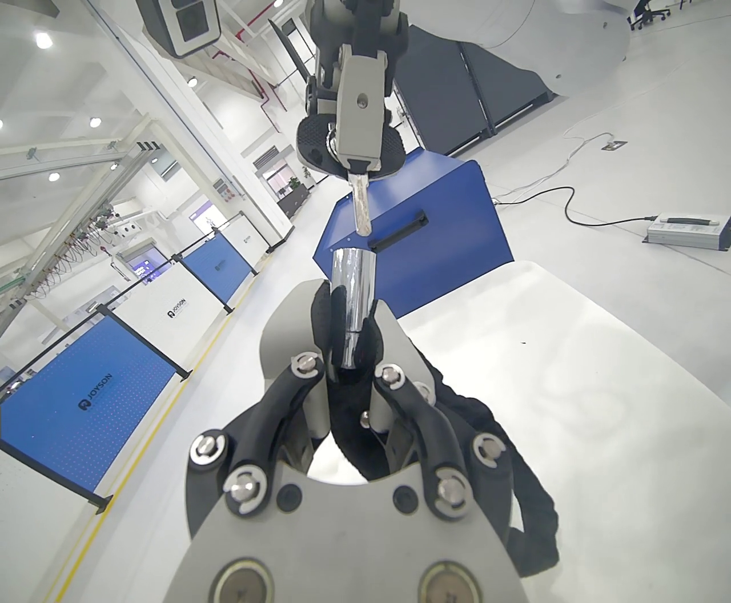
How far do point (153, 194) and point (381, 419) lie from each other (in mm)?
7507

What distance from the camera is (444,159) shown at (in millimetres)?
710

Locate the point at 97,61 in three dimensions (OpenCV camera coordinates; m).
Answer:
(-3.777, -3.664, 3.600)

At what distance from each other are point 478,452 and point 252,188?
22.863 ft

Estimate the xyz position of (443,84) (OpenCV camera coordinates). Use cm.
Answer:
(118.4, -279.6, 331.9)

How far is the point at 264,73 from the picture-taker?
19.632ft

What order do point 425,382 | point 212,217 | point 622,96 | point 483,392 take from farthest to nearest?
point 212,217
point 622,96
point 483,392
point 425,382

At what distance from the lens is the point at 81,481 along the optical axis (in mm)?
2030

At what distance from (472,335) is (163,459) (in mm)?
2593

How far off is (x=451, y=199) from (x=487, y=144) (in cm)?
373.4

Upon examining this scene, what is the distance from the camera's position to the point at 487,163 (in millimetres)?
2940

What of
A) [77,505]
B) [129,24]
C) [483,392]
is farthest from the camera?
[129,24]

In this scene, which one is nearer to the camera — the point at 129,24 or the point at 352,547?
the point at 352,547

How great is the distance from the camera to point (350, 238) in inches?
24.99

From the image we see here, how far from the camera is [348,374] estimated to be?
0.386 feet

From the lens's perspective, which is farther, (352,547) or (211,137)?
(211,137)

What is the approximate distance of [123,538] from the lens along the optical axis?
1582 millimetres

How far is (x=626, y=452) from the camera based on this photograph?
24.8 cm

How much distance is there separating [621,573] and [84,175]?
7.438 m

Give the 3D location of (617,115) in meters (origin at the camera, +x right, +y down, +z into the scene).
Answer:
(2.284, -1.634, 2.106)

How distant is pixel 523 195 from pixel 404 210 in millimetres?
1989

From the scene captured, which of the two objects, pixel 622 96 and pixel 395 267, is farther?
pixel 622 96

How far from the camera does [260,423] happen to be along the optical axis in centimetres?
7.1
